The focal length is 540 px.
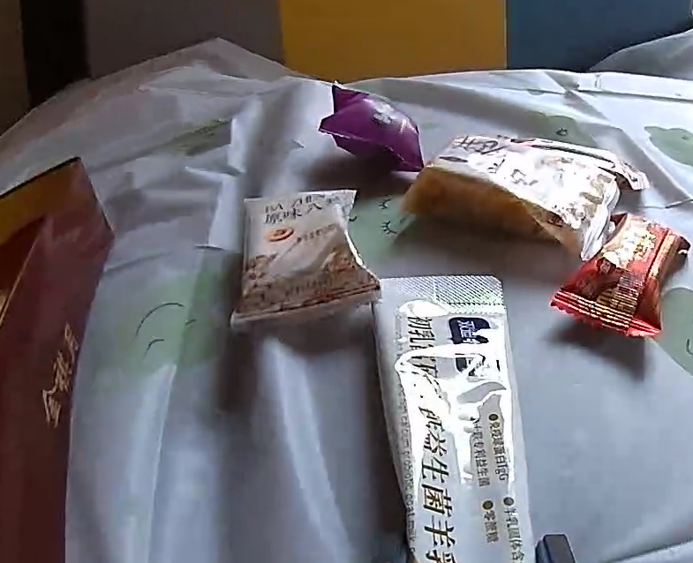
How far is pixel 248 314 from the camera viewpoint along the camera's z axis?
184mm

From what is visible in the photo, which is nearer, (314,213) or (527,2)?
(314,213)

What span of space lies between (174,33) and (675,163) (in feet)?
2.831

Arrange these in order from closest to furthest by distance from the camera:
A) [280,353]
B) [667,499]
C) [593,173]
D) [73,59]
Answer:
[667,499], [280,353], [593,173], [73,59]

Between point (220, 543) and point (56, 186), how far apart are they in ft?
0.693

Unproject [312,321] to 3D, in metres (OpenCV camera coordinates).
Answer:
(-0.011, 0.013, 0.182)

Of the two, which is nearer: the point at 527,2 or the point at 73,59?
the point at 527,2

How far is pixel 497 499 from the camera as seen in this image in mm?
109

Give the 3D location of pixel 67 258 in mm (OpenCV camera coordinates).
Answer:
(-115, -15, 202)

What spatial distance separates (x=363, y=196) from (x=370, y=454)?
142mm

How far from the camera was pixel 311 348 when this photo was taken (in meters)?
0.174

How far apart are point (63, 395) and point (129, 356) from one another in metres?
0.031

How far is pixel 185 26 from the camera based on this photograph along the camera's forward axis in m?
0.859

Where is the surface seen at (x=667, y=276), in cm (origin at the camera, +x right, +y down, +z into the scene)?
(12.4, -0.7, 18.7)

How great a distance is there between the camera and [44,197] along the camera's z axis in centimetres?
25.7

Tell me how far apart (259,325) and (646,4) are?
0.979 metres

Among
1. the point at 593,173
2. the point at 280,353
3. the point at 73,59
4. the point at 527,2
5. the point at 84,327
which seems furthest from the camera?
the point at 73,59

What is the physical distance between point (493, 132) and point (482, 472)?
241mm

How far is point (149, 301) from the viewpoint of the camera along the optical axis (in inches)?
8.54

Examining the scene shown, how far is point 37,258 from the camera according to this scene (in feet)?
0.571

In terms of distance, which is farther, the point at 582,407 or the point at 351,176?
the point at 351,176

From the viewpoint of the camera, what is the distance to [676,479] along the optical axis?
0.386ft

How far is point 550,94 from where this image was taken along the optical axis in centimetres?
35.8
